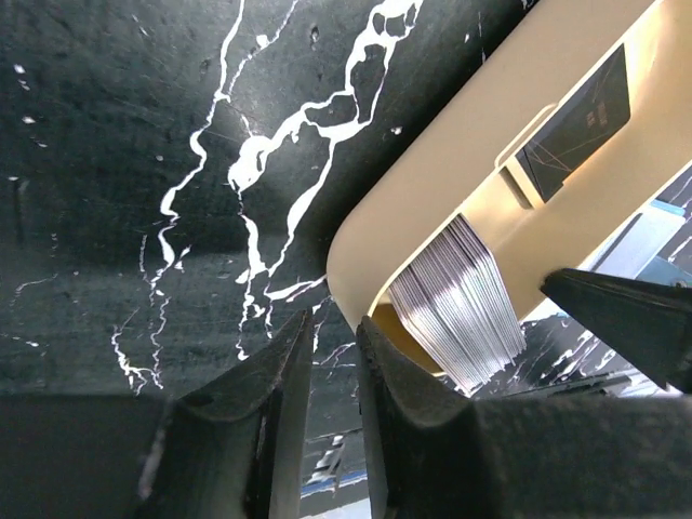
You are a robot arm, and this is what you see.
- Could you figure out which of pixel (234, 216) and pixel (563, 173) is farther away? Tell me briefly.
- pixel (563, 173)
- How far into the scene is pixel (415, 100), counting from the camera? Tell me briefly.
- Depth: 15.5 cm.
- Depth to pixel (337, 133), please. Tell me briefly.
- Roughly 15.0 cm.
- Compare pixel (311, 200) with pixel (32, 43): which one is closer to the camera? Answer in a sentence.
- Pretty sure it's pixel (32, 43).
